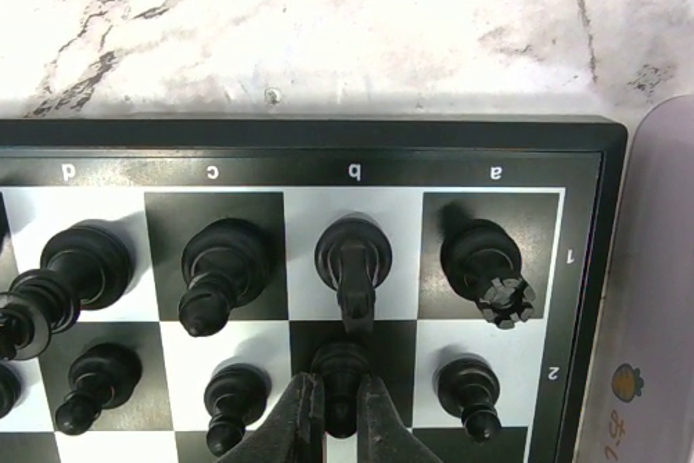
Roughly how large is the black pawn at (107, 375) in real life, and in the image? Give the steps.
Real size ≈ 2.5 cm
Edges: (54, 413), (136, 355)
Size in the image = √((136 - 54)² + (413 - 355)²) = 100 px
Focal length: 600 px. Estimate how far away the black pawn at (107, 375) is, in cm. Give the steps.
Depth = focal length · real size / size in the image = 600 · 2.5 / 100 = 15.0 cm
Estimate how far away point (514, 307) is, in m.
0.121
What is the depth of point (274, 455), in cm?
9.4
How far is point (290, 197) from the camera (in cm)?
13.6
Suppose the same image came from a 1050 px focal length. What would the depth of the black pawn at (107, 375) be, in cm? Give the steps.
Depth = focal length · real size / size in the image = 1050 · 2.5 / 100 = 26.2 cm
